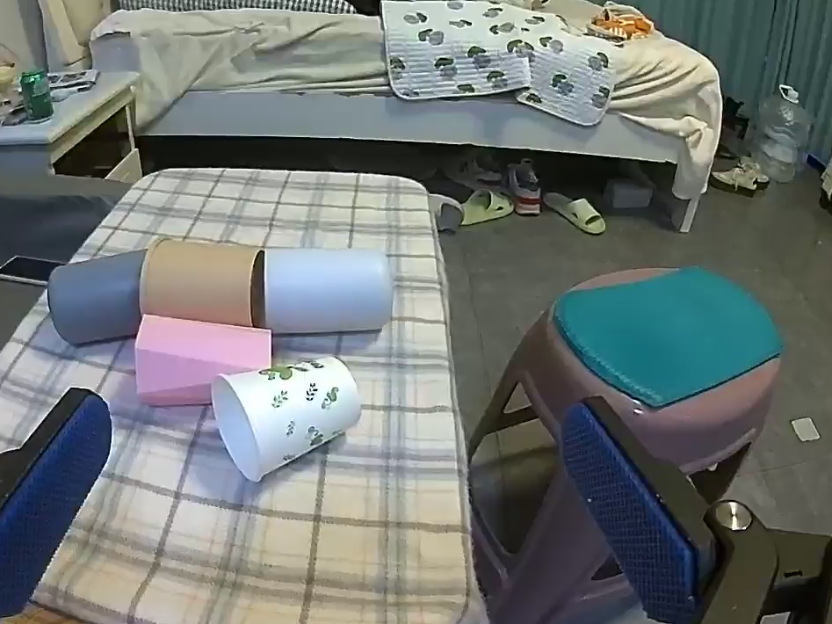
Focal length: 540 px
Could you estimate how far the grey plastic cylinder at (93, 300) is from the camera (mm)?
410 mm

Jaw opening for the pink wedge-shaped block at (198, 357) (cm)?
5.8 cm

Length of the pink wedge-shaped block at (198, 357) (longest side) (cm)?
9.5 cm

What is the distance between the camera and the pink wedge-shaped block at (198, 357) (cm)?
35.7 cm

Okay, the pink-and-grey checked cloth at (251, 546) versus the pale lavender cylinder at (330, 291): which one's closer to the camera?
the pink-and-grey checked cloth

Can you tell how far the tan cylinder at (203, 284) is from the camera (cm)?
40.1 cm

